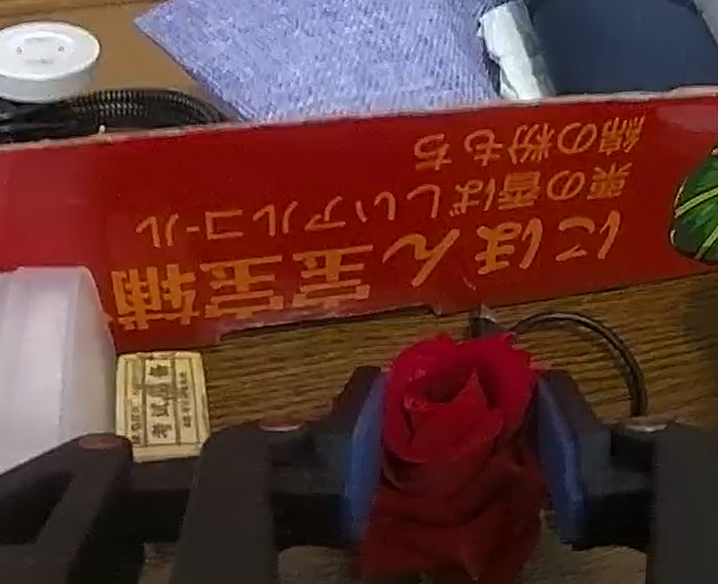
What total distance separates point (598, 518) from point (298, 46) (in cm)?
15.7

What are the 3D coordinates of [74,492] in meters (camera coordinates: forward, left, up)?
(0.089, 0.033, -0.023)

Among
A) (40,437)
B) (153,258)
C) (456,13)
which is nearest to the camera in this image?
(40,437)

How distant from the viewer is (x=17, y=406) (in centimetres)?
14.9

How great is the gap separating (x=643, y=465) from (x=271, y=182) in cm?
10.8

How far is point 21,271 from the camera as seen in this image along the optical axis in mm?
177

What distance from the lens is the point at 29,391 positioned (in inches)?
5.98

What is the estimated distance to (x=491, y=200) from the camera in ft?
0.655

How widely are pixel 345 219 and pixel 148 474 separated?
101 millimetres

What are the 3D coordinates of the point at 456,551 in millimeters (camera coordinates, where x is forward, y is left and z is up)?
(143, -16, -46)

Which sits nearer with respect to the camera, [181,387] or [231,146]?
[231,146]

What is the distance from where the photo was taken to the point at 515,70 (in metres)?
0.238

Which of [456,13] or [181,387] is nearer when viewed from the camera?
[181,387]

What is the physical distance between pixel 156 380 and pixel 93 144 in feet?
0.197

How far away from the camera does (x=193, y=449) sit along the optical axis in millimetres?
181

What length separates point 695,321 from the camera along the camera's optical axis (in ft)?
0.759

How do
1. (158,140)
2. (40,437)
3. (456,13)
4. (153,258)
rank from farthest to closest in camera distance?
1. (456,13)
2. (153,258)
3. (158,140)
4. (40,437)

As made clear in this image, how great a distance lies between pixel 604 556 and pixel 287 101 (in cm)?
13.1

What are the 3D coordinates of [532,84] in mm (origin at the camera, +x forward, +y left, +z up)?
(239, -51, 62)

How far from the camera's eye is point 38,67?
23.9cm

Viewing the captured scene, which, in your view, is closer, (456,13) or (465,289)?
(465,289)

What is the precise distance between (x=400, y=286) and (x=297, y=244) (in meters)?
0.033

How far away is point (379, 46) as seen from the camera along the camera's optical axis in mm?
219
